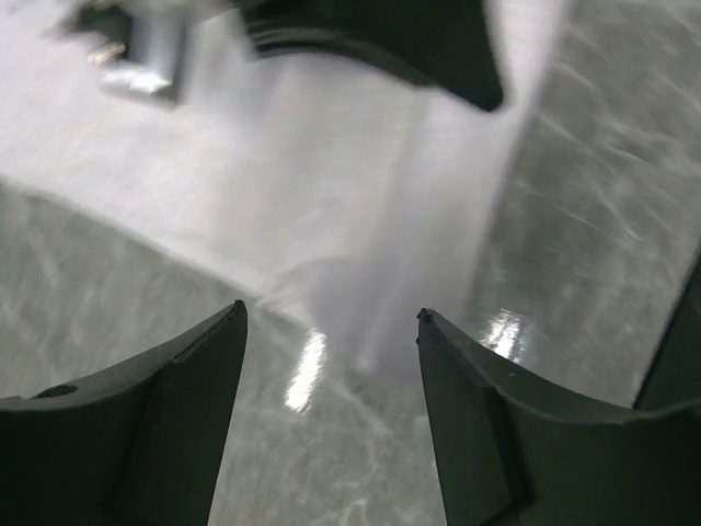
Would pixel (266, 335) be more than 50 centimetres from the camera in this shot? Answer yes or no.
No.
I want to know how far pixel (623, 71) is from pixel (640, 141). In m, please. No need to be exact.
Approximately 0.04 metres.
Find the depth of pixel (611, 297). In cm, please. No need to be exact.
Approximately 24 centimetres.
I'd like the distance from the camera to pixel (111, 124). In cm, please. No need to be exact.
Approximately 29 centimetres.
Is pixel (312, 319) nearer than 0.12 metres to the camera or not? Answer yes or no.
No.
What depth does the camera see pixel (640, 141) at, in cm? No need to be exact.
Approximately 23 centimetres.
